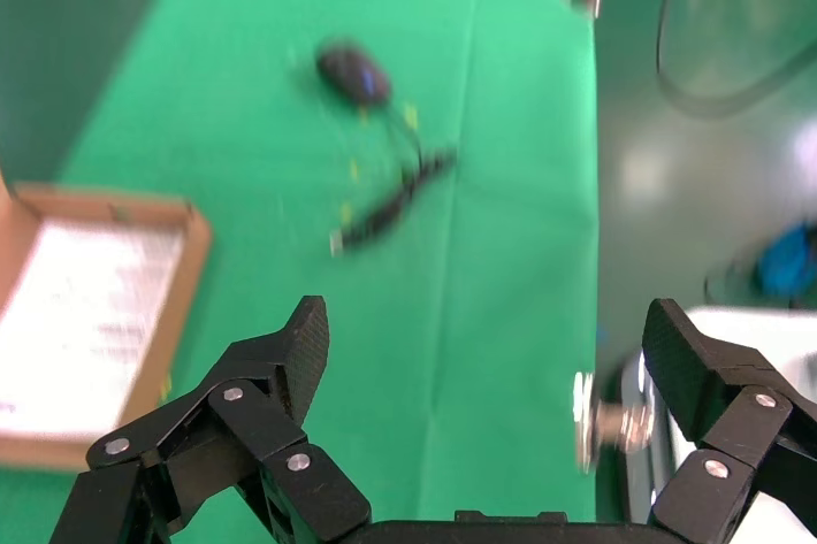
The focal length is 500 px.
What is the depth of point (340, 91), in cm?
59.7
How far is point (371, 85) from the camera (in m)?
0.583
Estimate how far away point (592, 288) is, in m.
0.505
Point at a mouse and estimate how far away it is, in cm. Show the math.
Pixel: (352, 71)
Edges: (327, 48), (383, 104)
Size in pixels = √((383 - 327)² + (104 - 48)²) = 79 px
True size ≈ 9.3 cm
Depth = focal length · true size / size in pixels = 500 · 9.3 / 79 = 58.9 cm
